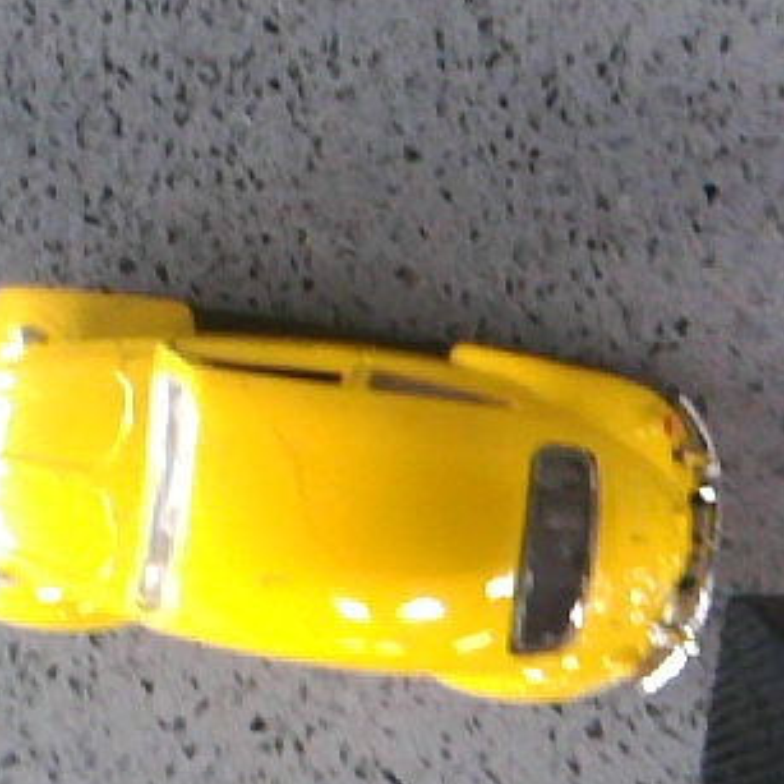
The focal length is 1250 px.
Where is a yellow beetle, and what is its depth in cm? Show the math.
Location: (489, 519)
Edges: (295, 659), (343, 343)
Size in the image = sqrt((343 - 295)**2 + (659 - 343)**2) = 320 px
True size ~ 4.3 cm
Depth = focal length * true size / size in the image = 1250 * 4.3 / 320 = 16.8 cm
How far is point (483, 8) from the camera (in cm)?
18.8
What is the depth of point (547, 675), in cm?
16.8
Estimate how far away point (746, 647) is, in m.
0.109
